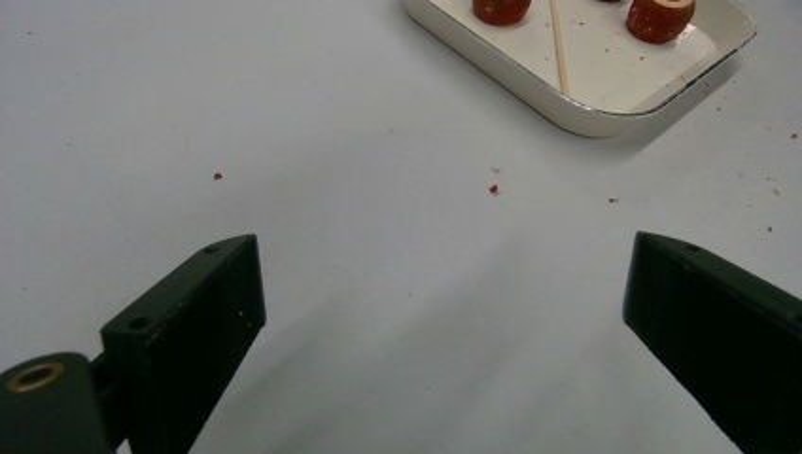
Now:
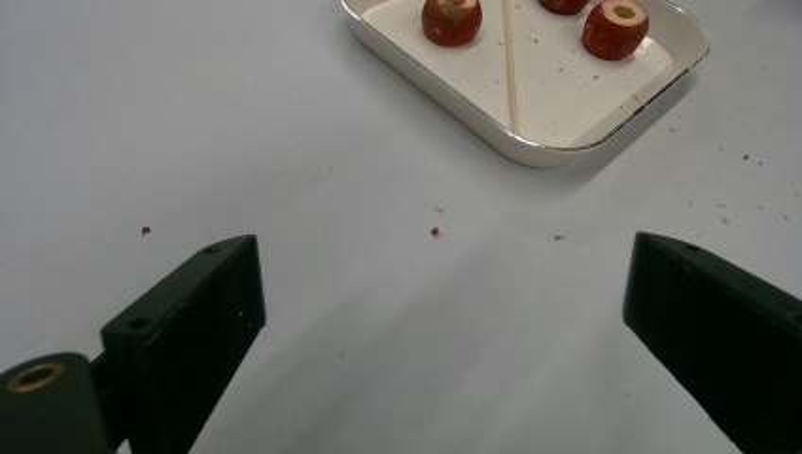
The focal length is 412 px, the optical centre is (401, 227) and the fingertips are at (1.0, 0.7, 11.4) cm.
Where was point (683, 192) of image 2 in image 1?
[734, 164]
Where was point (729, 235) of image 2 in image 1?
[781, 206]
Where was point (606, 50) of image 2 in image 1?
[651, 32]
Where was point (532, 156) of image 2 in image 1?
[586, 123]
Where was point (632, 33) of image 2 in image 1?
[679, 15]
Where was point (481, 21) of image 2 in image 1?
[530, 2]
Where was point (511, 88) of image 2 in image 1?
[560, 65]
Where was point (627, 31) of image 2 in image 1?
[673, 13]
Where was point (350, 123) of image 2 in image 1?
[406, 91]
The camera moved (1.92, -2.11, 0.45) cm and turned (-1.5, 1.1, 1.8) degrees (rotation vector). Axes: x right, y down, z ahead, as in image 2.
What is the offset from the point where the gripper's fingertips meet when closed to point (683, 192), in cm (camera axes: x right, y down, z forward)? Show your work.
Match in image 1: (734, 164)
Lens distortion: small
With the camera's turn undone = (734, 164) rotated by (1.5, -1.1, -1.8) degrees = (720, 144)
Shift in y = 144 - 192 = -48 px
Pixels from centre = 144 - 227 = -83 px
Depth = (focal length · move down - pixels from centre · move ahead) / shift = (412 · (-2.11) - (-83) · 0.45) / (-48) = (-869.32 - (-37.35)) / (-48) = -831.97 / (-48) = 17.3 cm
Right of the camera ≈ 12.0 cm
Down from the camera ≈ -1.5 cm
From the fingertips = (right, down, depth) - fingertips = (12.0, -1.5, 17.3) - (1.0, 0.7, 11.4) = (11.0, -2.2, 5.9) cm
Between the fingers? no
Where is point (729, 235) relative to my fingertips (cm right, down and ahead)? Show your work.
Match in image 1: (781, 206)
Lens distortion: small
With the camera's turn undone = (781, 206) rotated by (1.5, -1.1, -1.8) degrees = (766, 184)
Shift in y = 184 - 235 = -51 px
Pixels from centre = 184 - 227 = -43 px
Depth = (focal length · move down - pixels from centre · move ahead) / shift = (412 · (-2.11) - (-43) · 0.45) / (-51) = (-869.32 - (-19.35)) / (-51) = -849.97 / (-51) = 16.7 cm
Right of the camera = (x - centre x) · depth / focal length = (729 - 401) · 16.7 / 412 = 13.3 cm
Down from the camera = (y - centre y) · depth / focal length = (235 - 227) · 16.7 / 412 = 0.3 cm
From the fingertips = (right, down, depth) - fingertips = (13.3, 0.3, 16.7) - (1.0, 0.7, 11.4) = (12.3, -0.4, 5.3) cm
Between the fingers? no
